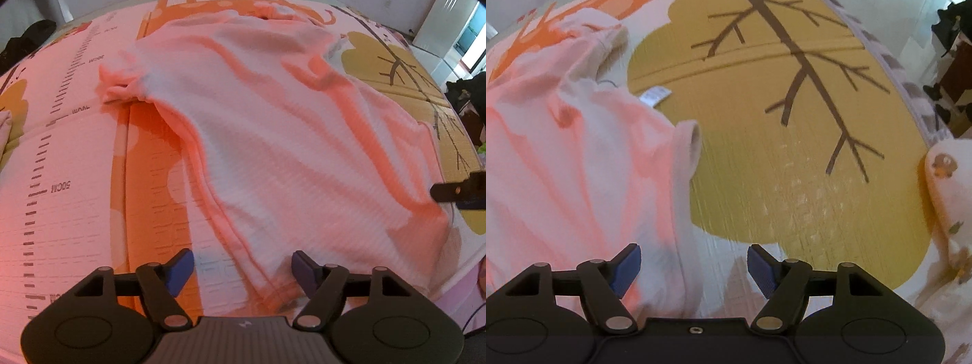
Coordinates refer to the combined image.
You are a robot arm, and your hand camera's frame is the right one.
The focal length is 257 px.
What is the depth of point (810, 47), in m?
0.244
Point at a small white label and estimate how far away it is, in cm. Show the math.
Pixel: (654, 95)
Endpoints: (643, 103), (665, 87)
Apparent size = sqrt((665 - 643)**2 + (103 - 87)**2) = 27 px
Actual size ~ 2.7 cm
Distance from the camera = focal length * actual size / apparent size = 257 * 2.7 / 27 = 25.7 cm
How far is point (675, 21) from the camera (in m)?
0.288
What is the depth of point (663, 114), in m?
0.237
